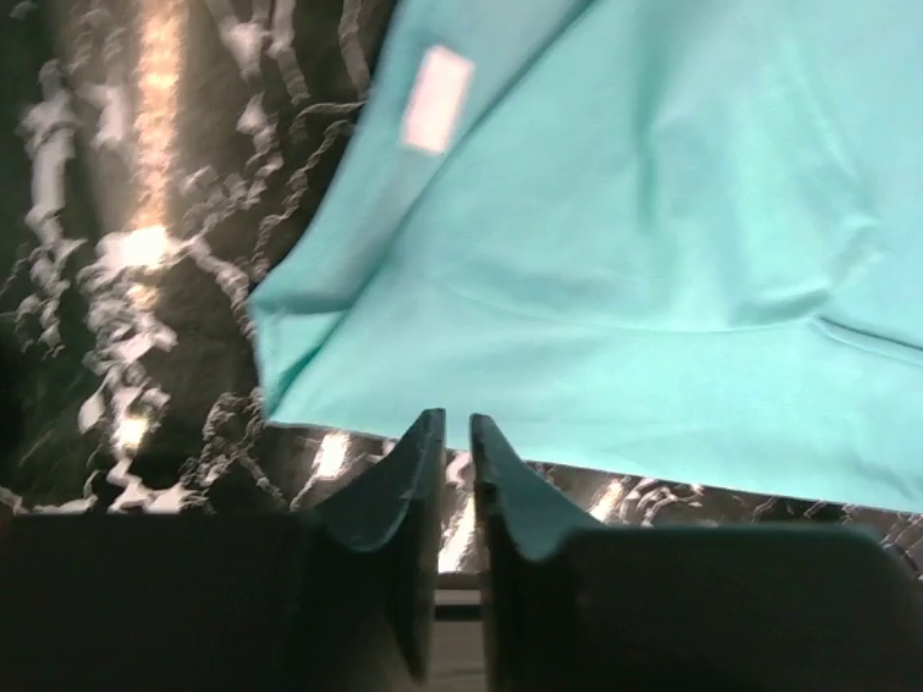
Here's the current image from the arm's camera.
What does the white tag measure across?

1.5 cm

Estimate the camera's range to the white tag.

16.7 cm

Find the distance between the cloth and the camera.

21.7 cm

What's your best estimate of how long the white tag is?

2.9 cm

